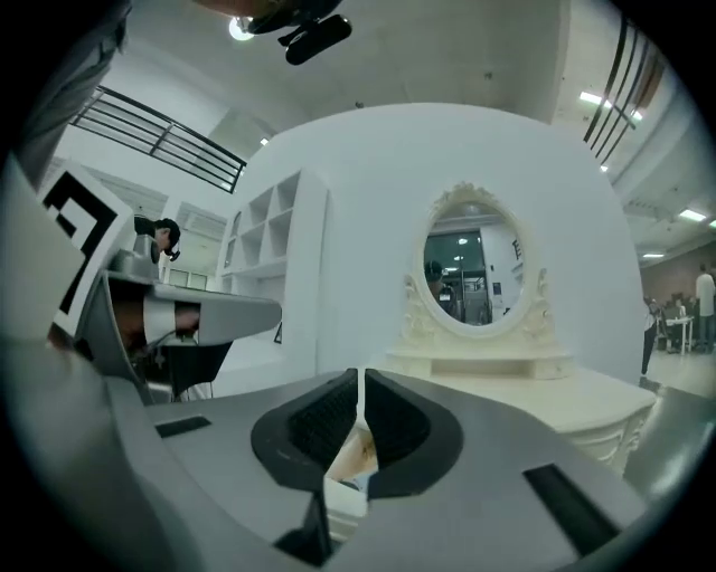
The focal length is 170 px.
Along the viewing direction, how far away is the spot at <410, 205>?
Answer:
approximately 820 mm
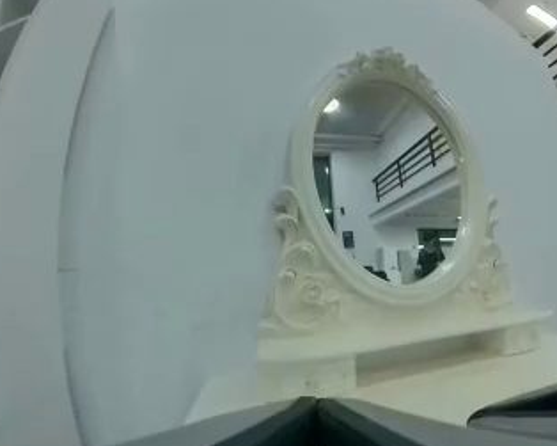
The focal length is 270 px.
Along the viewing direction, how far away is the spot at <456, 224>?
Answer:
approximately 645 mm
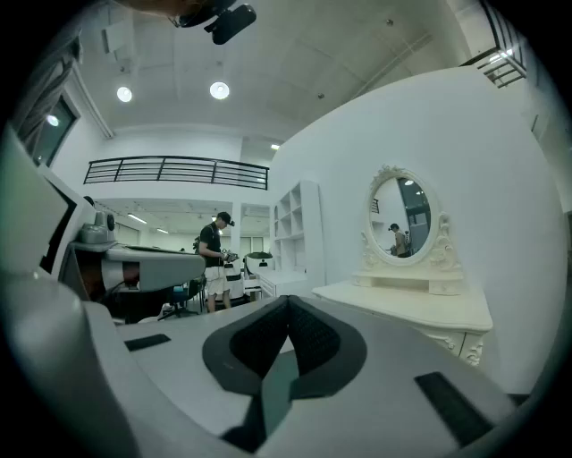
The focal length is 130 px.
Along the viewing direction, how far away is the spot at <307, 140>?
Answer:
approximately 1876 mm
